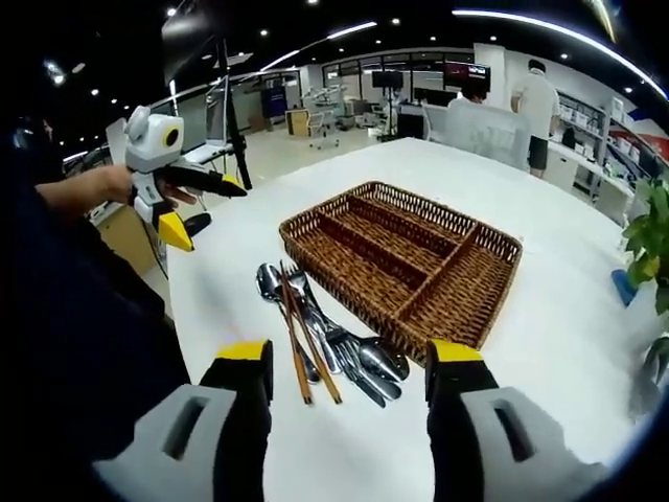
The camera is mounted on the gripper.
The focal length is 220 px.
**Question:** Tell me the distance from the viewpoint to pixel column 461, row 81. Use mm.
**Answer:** 2008mm or so.

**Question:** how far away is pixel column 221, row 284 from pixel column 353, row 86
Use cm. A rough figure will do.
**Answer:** Just about 635cm.

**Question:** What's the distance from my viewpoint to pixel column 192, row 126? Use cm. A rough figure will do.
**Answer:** The camera is 401cm from pixel column 192, row 126.

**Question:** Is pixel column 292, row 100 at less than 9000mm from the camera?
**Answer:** Yes

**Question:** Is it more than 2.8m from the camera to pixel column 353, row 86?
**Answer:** Yes

